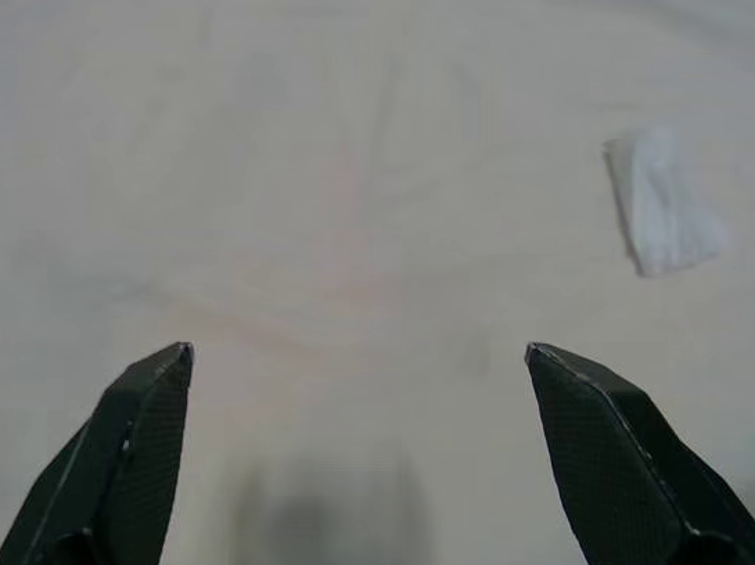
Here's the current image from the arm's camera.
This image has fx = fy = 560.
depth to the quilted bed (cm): not in view
small white scrap position in the image: (661,202)
